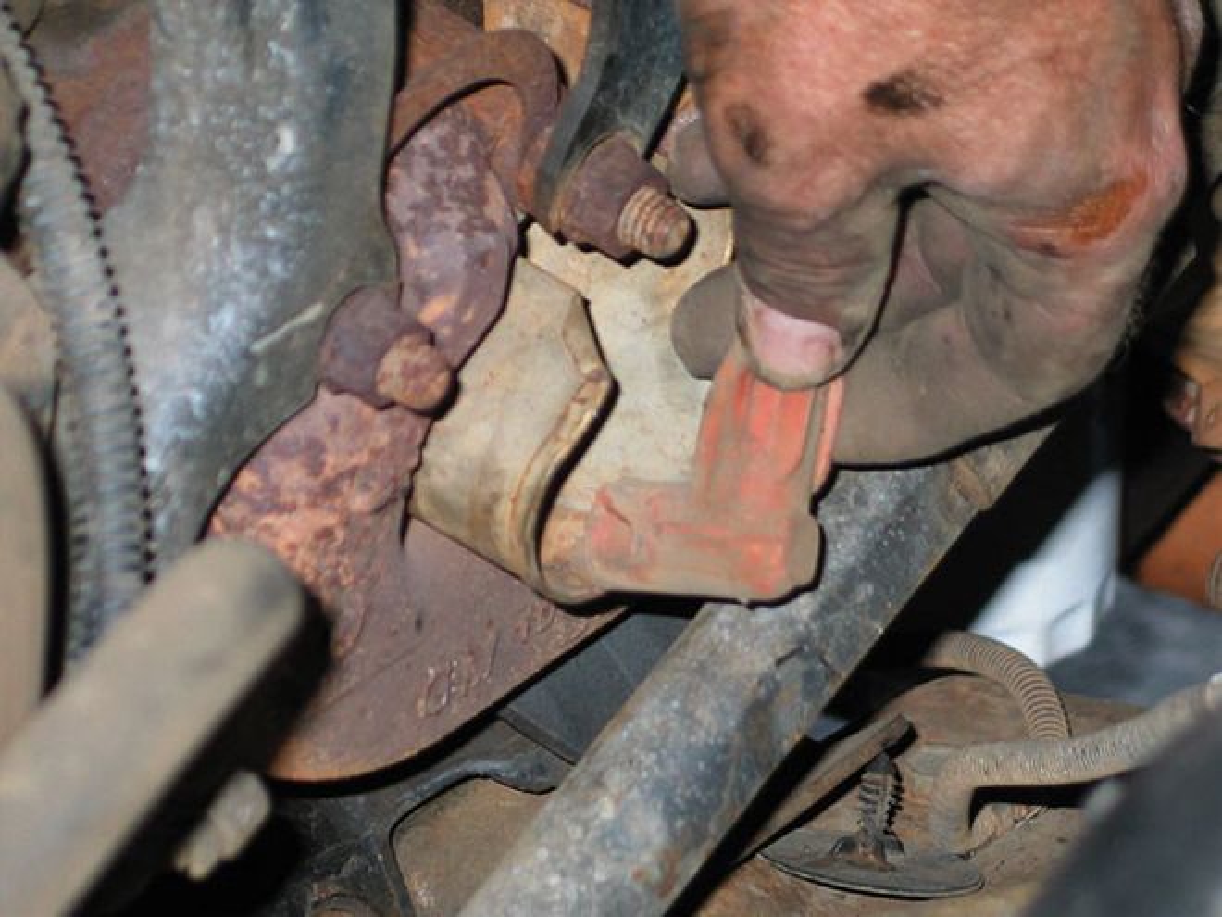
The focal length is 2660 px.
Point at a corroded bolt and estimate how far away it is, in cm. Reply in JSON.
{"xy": [413, 375], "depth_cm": 53.5}
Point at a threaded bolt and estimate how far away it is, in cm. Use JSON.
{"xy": [654, 223], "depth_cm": 57.2}
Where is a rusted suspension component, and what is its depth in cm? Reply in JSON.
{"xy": [363, 486], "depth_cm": 55.7}
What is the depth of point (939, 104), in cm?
49.7
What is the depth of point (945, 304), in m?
0.585
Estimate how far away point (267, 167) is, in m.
0.531
